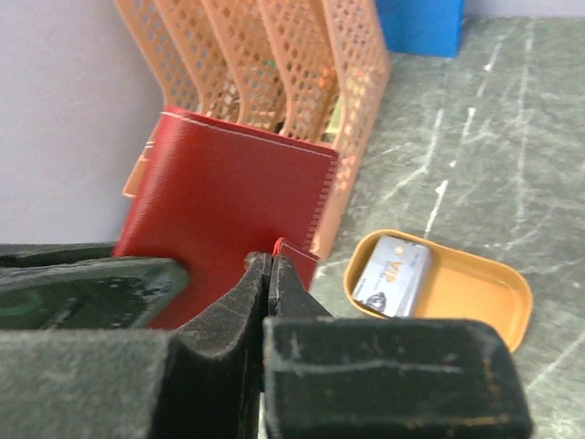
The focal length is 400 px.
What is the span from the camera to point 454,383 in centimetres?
3.1

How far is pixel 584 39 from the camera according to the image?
1.673 feet

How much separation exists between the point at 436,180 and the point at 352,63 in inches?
7.27

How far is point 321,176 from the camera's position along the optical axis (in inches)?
6.33

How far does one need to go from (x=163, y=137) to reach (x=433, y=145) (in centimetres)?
47.0

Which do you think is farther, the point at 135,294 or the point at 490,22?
the point at 490,22

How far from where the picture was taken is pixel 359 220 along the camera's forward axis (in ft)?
1.767

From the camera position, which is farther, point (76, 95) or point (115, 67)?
point (115, 67)

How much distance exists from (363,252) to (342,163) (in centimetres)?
12.6

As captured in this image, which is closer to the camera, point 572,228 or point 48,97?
point 572,228

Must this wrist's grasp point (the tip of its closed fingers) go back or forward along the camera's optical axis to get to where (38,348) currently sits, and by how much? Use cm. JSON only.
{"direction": "back", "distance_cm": 11.7}

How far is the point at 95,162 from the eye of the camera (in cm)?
67.0

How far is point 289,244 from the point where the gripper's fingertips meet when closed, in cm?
1.7

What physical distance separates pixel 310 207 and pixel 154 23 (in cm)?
57.7

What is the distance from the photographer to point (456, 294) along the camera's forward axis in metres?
0.452

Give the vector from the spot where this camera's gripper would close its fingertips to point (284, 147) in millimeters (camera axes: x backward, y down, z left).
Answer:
(-1, -45, -4)

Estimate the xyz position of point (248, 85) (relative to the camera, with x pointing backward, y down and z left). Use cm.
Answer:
(-58.1, -19.7, 6.6)

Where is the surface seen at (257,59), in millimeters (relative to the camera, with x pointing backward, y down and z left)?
(-596, -241, 54)

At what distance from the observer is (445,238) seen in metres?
0.485

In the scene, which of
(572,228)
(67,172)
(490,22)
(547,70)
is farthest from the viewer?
(67,172)

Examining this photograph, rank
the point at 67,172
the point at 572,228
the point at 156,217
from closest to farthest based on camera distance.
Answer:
1. the point at 156,217
2. the point at 572,228
3. the point at 67,172

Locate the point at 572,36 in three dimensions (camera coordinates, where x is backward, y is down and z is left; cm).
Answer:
(-51.8, -24.2, -36.9)

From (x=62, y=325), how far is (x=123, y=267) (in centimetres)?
2.8

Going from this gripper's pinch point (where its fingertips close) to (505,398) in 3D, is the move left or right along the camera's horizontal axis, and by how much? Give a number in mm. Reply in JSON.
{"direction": "right", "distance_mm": 23}

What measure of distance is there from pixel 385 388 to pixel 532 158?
53.8 centimetres

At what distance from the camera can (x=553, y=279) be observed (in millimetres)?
424

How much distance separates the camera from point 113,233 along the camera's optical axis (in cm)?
73.5
